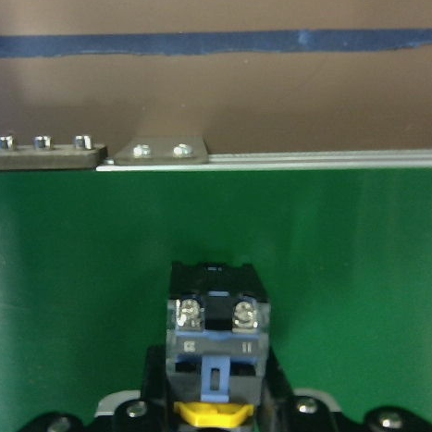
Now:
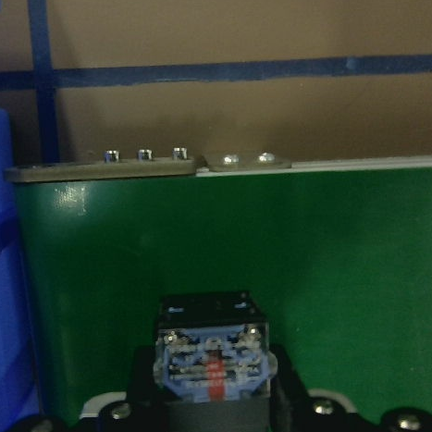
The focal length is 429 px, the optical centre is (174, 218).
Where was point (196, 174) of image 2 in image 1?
[97, 168]
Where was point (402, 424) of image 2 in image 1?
on the gripper
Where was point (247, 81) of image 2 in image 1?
[185, 56]
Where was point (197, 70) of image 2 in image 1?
[128, 42]
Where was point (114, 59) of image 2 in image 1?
[33, 26]
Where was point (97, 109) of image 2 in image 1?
[17, 84]
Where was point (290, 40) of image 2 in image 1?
[235, 8]
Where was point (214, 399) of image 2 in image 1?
on the gripper
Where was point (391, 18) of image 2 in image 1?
out of view
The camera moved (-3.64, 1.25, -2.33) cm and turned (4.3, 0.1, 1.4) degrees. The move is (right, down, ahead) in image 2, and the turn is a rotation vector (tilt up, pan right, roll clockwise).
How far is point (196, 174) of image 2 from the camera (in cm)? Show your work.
Match in image 1: (97, 168)
Lens distortion: small
Corrected for the turn = (97, 168) rotated by (-4.3, -0.1, -1.4) degrees = (96, 202)
Disparity in x = 96 − 196 = -100 px
Pixels from centre = 96 − 174 = -78 px
Depth = (focal length × move right − pixels from centre × move ahead) / disparity = (429 × (-3.64) − (-78) × (-2.33)) / (-100) = (-1561.56 − 181.74) / (-100) = -1743.3 / (-100) = 17.4 cm
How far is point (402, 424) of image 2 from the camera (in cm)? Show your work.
Match in image 1: it moves with the camera, so can't triangulate
Depth by eye ≈ 10.1 cm
